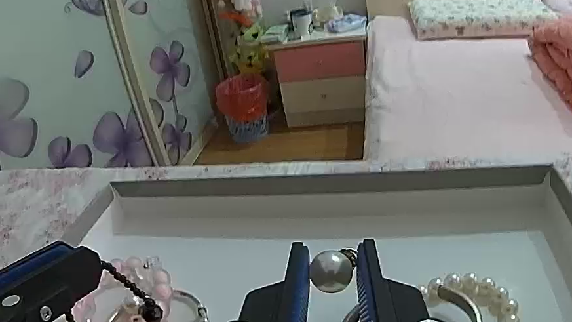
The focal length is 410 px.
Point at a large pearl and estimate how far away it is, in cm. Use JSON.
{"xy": [328, 269], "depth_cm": 11.9}
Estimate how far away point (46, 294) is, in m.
0.11
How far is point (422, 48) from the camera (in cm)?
153.1
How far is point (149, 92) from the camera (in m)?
1.55
